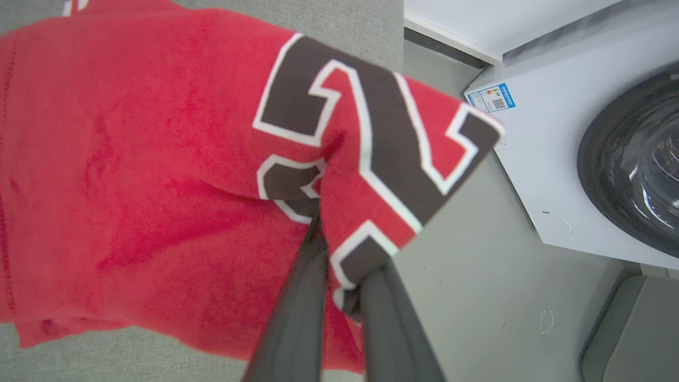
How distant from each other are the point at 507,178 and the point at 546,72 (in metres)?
0.386

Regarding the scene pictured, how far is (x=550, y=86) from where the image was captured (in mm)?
562

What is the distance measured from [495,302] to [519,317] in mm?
121

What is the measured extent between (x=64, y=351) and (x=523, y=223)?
108.9 cm

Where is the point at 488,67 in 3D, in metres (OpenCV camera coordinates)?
(0.416, -0.331, 0.699)

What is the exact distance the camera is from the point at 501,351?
757mm

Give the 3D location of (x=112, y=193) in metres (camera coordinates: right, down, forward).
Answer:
(-0.104, 0.003, 0.117)

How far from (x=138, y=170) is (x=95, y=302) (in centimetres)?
7.0

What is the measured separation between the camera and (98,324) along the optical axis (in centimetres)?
12.8

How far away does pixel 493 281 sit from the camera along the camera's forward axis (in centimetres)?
78.2

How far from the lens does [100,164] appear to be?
0.378 ft

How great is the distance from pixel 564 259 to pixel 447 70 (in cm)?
82.7

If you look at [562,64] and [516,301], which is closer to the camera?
[562,64]

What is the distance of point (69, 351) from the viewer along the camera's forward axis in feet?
0.439

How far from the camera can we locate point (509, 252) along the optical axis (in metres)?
0.844

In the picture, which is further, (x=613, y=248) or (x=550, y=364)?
(x=550, y=364)

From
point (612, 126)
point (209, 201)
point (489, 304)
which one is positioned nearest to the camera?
point (209, 201)

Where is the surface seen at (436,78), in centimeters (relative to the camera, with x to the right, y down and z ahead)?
(27.0, -29.8, 70.1)

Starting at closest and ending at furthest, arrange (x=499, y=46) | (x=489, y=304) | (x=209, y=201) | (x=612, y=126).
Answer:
1. (x=209, y=201)
2. (x=612, y=126)
3. (x=499, y=46)
4. (x=489, y=304)

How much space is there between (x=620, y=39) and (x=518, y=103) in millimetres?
232

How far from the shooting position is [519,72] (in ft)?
1.971

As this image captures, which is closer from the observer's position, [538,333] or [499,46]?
[499,46]

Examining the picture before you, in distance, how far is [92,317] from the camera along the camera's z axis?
0.123 m
